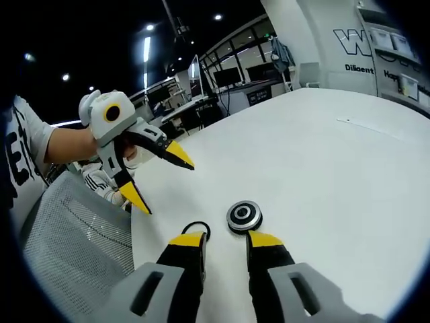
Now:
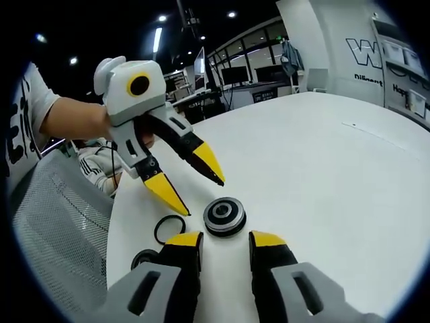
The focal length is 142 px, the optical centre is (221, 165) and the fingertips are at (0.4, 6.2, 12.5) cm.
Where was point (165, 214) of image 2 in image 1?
[189, 221]
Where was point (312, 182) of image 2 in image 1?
[313, 180]
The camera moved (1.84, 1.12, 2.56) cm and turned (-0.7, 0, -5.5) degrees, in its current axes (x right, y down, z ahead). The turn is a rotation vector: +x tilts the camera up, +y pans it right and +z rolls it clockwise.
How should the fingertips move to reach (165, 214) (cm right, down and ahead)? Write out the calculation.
In image 1: (189, 221)
Lens distortion: too large to triangulate
Estimated depth ≈ 17.5 cm
Right of the camera ≈ -7.6 cm
Down from the camera ≈ 6.7 cm
Offset = (right, down, depth) − fingertips = (-7.6, 6.7, 17.5) − (0.4, 6.2, 12.5) = (-8.0, 0.5, 5.0) cm
Between the fingers? no
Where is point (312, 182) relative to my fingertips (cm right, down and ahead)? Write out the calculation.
In image 1: (313, 180)
Lens distortion: too large to triangulate
Estimated depth ≈ 15.3 cm
Right of the camera ≈ 11.6 cm
Down from the camera ≈ 2.2 cm
Offset = (right, down, depth) − fingertips = (11.6, 2.2, 15.3) − (0.4, 6.2, 12.5) = (11.2, -4.0, 2.8) cm
Between the fingers? no
